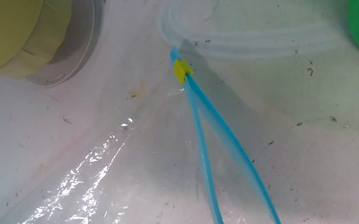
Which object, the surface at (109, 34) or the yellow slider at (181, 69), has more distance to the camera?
surface at (109, 34)

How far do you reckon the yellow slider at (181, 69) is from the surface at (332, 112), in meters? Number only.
0.108

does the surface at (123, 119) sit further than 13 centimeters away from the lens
Yes

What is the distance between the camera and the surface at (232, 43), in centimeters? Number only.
16.5

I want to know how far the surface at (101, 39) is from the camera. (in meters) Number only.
0.210

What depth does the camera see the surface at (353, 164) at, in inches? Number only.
4.7

